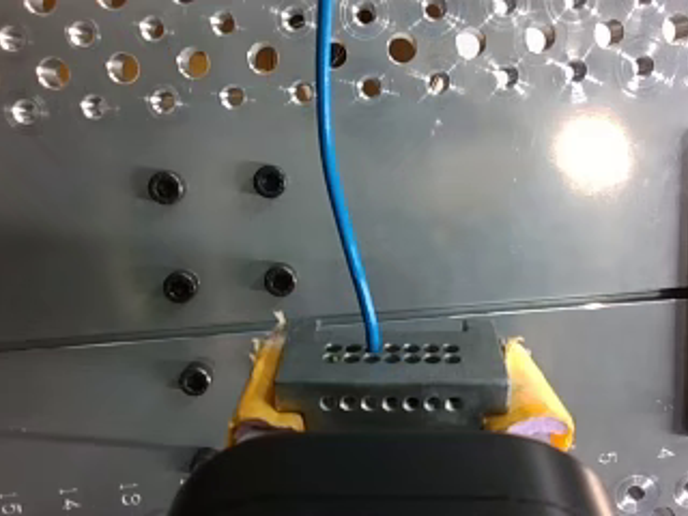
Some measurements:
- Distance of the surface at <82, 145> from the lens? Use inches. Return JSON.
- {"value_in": 7.7}
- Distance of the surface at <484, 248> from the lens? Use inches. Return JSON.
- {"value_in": 7.9}
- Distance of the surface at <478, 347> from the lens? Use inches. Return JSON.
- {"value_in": 4.6}
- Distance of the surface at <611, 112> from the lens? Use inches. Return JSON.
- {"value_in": 7.5}
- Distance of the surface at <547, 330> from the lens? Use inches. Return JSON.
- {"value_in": 8.1}
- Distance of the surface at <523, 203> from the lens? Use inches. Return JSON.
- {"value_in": 7.8}
